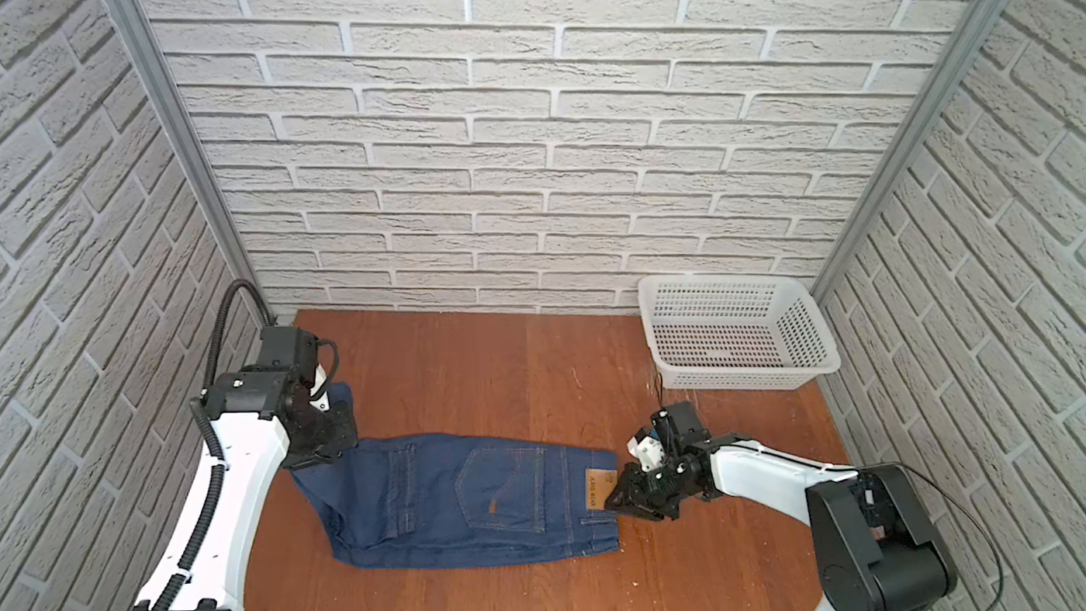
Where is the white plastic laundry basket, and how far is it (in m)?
(707, 332), 1.230 m
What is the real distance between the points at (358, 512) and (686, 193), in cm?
82.2
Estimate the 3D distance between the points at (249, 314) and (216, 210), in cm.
25.8
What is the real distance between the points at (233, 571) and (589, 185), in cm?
86.9
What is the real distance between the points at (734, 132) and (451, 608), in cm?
91.0
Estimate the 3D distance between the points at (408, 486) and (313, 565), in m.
0.192
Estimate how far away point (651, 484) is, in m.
0.842
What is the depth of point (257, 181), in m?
1.021
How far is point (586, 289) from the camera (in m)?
1.227
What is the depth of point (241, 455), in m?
0.492
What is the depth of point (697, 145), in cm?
97.7
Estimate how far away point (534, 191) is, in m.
1.048
